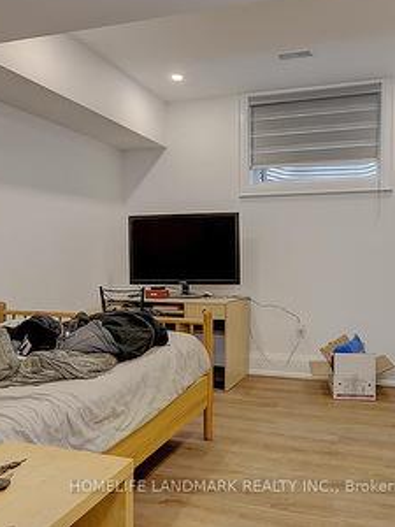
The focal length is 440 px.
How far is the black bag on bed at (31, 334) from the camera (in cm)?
220.1
